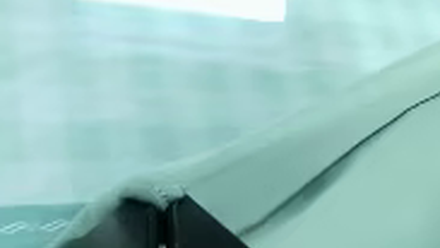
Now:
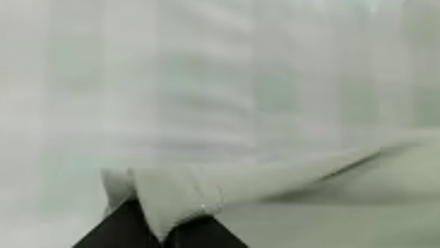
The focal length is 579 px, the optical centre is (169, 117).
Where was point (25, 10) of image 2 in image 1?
out of view
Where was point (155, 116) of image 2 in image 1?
out of view
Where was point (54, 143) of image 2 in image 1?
out of view
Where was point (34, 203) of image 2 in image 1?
out of view
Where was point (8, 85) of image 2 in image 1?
out of view
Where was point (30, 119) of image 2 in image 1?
out of view
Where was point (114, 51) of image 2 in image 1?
out of view
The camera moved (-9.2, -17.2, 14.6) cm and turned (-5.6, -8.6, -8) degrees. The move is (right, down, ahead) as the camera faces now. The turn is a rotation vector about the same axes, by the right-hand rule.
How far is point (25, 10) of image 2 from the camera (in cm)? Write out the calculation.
Match in image 1: out of view, so can't triangulate
Depth by eye ~ 37.8 cm
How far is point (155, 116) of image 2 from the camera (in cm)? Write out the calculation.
Match in image 1: out of view, so can't triangulate
Depth by eye ~ 39.2 cm
